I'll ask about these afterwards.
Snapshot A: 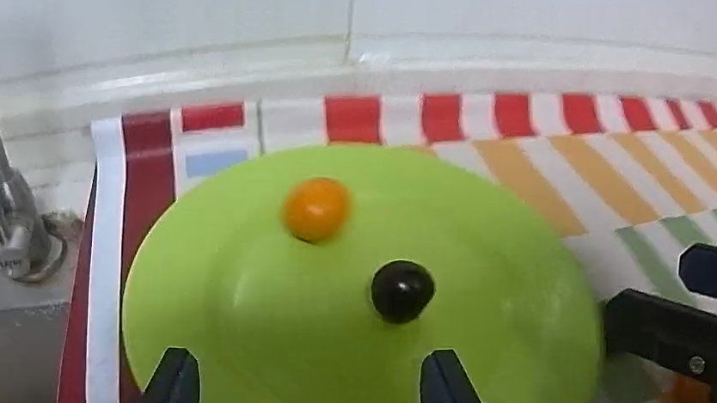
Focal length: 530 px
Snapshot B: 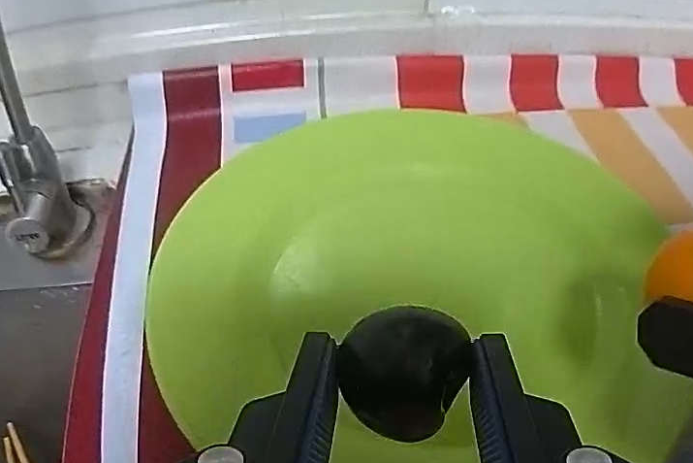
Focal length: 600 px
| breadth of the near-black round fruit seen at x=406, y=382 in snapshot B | 26 mm |
